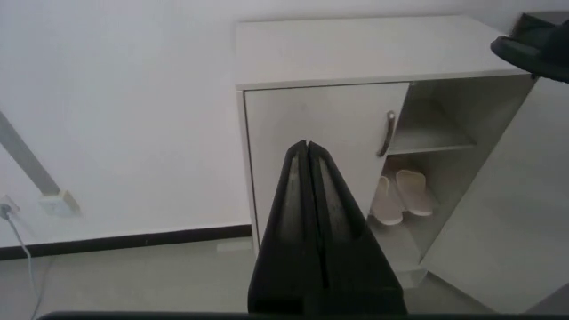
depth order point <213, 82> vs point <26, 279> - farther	point <26, 279>
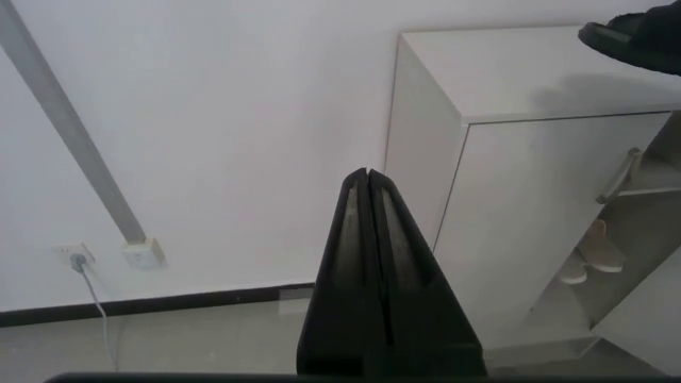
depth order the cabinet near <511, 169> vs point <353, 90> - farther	point <353, 90>
